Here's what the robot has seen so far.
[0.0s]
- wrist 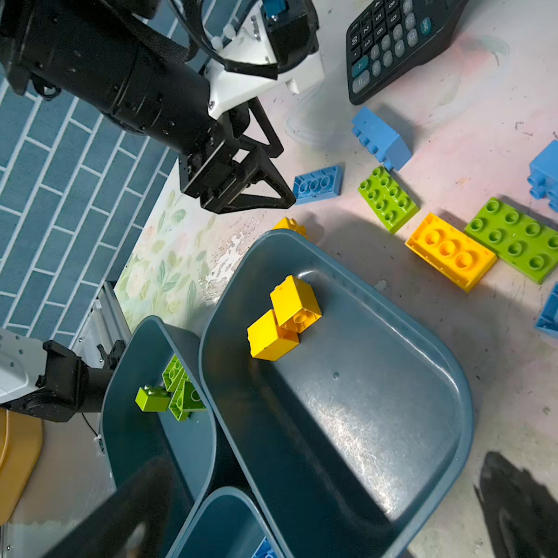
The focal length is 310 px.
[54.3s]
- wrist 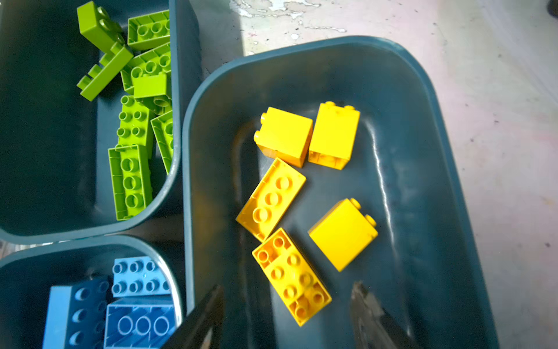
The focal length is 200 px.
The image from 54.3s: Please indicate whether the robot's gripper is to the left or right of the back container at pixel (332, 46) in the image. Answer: left
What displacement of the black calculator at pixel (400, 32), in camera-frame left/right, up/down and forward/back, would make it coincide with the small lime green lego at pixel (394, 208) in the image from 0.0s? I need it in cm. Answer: left: 1.4 centimetres, then down: 17.7 centimetres, then back: 3.2 centimetres
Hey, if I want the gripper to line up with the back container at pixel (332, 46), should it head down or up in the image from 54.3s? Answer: up
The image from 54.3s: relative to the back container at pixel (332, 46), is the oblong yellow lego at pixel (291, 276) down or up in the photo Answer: down
